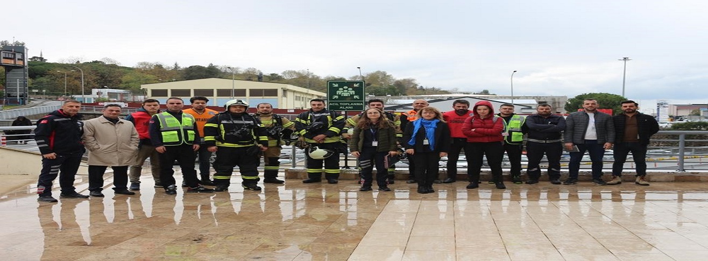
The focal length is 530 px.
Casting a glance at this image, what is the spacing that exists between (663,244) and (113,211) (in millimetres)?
6425

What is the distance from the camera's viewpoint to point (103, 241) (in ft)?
17.4

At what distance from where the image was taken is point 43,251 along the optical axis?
484 cm

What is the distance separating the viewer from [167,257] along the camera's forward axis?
4.68 metres

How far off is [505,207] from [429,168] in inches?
69.4

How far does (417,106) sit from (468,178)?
1604mm

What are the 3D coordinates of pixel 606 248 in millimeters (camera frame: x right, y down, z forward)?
(2301, 1076, 4836)

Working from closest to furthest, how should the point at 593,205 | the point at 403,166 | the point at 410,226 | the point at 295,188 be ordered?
the point at 410,226
the point at 593,205
the point at 295,188
the point at 403,166

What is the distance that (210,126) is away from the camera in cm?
868

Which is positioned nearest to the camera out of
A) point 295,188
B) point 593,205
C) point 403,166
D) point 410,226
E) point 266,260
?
point 266,260

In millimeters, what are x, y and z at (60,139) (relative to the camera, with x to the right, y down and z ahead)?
(-4365, 136, 7879)

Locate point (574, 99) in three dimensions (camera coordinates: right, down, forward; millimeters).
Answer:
(27597, -3899, 66188)

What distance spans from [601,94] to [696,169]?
58.1 m

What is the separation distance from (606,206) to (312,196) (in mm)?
4174

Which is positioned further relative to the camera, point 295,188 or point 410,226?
point 295,188

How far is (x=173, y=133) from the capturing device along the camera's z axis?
27.6 feet

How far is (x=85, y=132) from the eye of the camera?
27.1 feet

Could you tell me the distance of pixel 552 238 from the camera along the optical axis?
526cm

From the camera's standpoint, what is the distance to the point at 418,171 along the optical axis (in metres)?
8.57

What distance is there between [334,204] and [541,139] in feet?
13.7

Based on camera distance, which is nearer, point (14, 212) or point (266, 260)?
point (266, 260)

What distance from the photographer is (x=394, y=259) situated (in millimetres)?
4535

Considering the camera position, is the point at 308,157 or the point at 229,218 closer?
the point at 229,218
